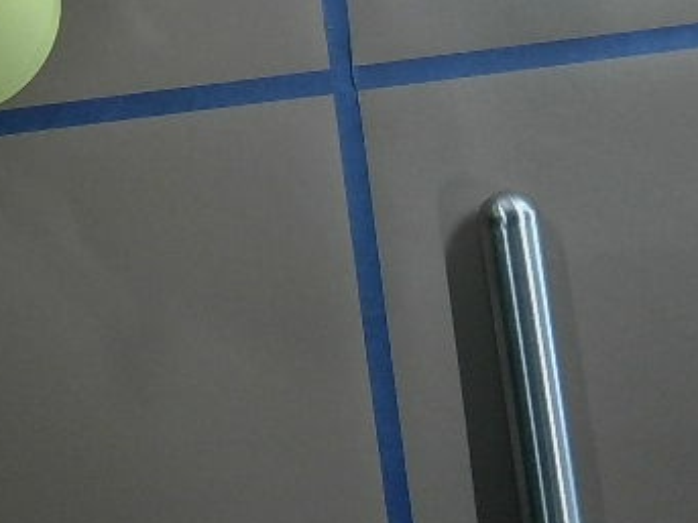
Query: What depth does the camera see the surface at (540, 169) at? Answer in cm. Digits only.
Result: 38
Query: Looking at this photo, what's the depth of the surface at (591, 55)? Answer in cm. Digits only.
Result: 38
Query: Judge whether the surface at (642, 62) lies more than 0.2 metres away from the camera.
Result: yes
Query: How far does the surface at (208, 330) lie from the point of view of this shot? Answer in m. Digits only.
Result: 0.38
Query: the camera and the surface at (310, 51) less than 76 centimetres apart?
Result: yes
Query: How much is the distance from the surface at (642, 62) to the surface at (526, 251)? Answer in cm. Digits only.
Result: 9
